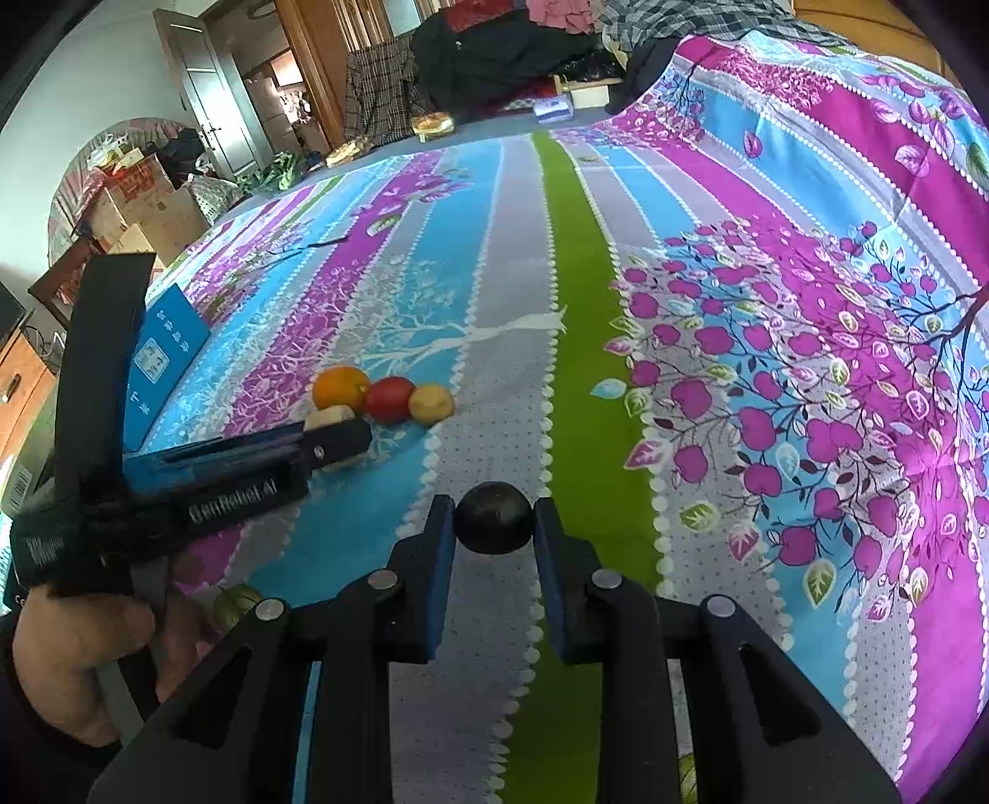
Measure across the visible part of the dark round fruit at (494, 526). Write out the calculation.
True size ≈ 2.3 cm
Edges: (494, 481), (494, 555)
Size in the image = 555 - 481 = 74 px
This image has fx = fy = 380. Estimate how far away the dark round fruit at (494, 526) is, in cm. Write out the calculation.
Distance from the camera = focal length · true size / size in the image = 380 · 2.3 / 74 = 11.8 cm
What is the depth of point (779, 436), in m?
0.143
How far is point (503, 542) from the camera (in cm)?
11.0
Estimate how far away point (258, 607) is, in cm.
6.6
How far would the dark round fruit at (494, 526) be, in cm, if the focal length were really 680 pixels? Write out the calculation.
Distance from the camera = focal length · true size / size in the image = 680 · 2.3 / 74 = 21.1 cm
